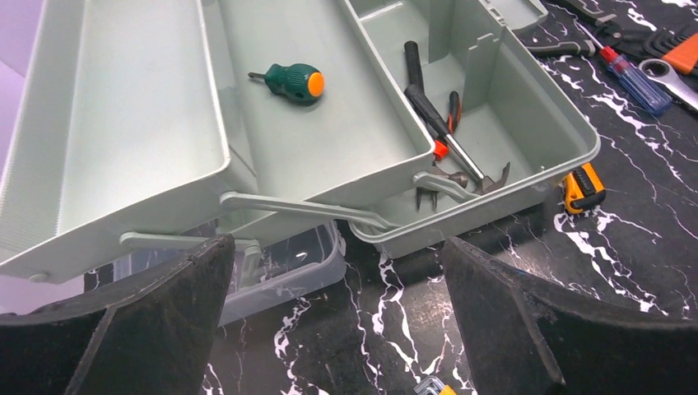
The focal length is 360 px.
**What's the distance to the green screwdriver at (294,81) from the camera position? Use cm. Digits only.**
32.7

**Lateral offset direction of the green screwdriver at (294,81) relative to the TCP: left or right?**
left

